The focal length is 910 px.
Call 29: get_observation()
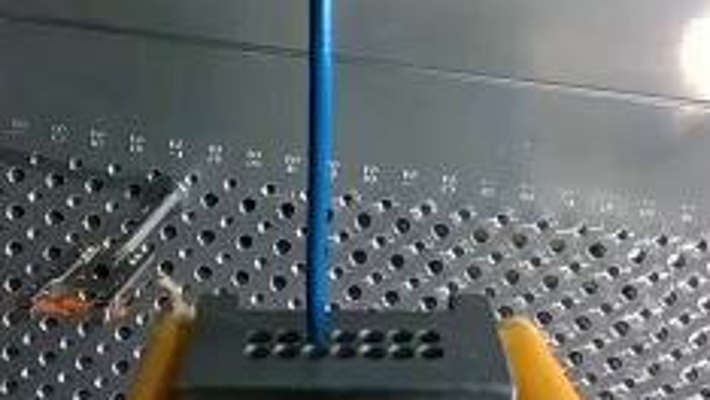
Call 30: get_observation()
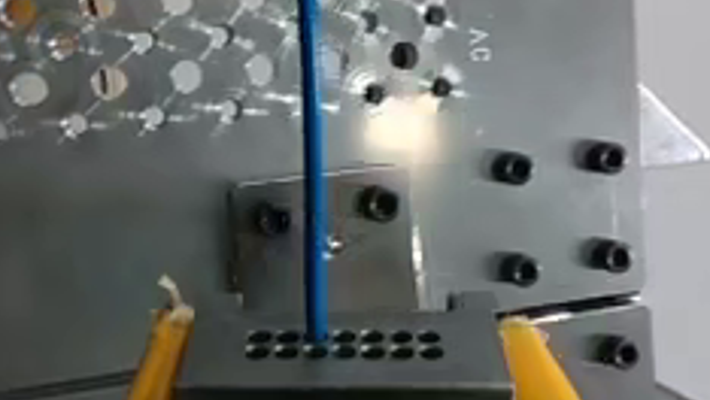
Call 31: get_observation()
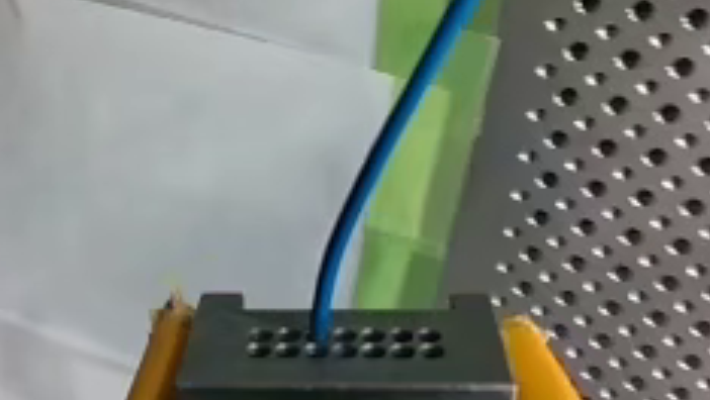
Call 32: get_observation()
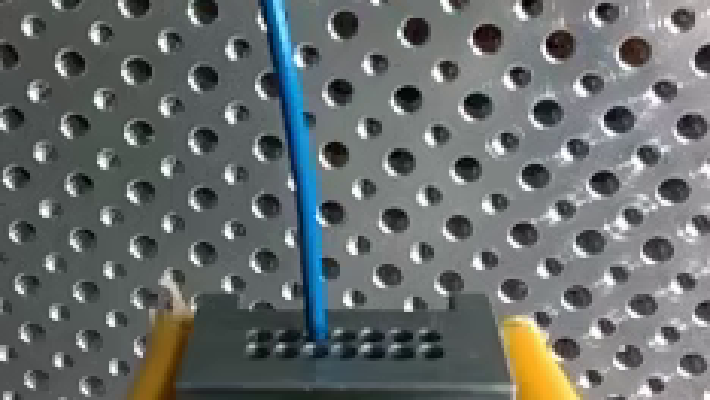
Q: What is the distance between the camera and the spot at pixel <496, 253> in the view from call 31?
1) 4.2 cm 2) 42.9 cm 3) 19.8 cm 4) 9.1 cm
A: 2
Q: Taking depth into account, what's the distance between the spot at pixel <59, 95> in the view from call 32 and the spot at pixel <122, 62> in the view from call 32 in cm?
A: 2.4 cm.
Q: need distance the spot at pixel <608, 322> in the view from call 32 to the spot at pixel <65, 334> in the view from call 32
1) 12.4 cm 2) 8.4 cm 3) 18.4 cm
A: 3
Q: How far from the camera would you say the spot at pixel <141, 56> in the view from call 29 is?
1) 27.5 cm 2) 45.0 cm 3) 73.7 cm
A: 2
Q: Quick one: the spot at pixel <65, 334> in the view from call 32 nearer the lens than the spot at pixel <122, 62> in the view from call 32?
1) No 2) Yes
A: 1
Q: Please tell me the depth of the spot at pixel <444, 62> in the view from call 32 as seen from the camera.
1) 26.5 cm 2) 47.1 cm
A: 1
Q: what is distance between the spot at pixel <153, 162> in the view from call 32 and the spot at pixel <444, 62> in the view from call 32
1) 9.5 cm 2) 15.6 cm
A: 1
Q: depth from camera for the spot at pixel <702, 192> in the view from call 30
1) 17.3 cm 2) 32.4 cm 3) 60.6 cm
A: 2
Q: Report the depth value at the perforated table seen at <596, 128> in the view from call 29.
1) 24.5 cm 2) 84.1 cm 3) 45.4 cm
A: 3
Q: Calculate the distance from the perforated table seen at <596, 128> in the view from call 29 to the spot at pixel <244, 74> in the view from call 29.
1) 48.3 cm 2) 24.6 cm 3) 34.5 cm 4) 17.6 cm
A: 4
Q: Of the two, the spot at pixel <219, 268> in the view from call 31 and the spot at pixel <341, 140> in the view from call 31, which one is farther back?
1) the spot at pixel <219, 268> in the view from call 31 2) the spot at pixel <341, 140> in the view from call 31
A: 1
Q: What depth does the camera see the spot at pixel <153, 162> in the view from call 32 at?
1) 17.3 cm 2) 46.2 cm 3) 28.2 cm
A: 3
